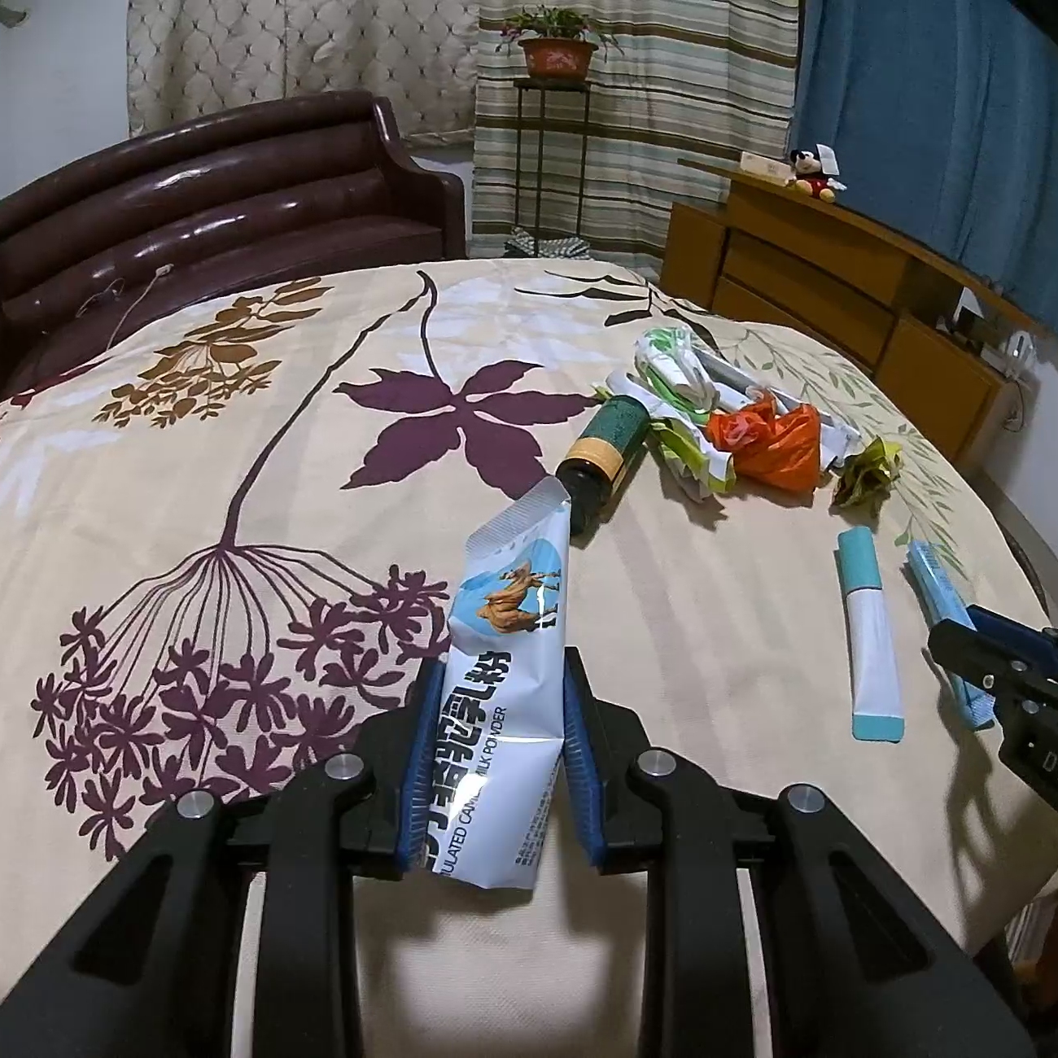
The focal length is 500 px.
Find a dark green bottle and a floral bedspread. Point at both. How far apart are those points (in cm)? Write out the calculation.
Dark green bottle: pixel (596, 461), depth ~ 17.9 cm
Floral bedspread: pixel (181, 560), depth ~ 16.4 cm
Gap across the image ~ 16.2 cm
Depth gap = 17.9 - 16.4 = 1.5 cm
Total distance = sqrt(gap across the image**2 + depth gap**2) = sqrt(16.2**2 + 1.5**2) = 16.3 cm
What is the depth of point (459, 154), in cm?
182.4
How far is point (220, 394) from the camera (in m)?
0.250
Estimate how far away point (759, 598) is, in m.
0.163
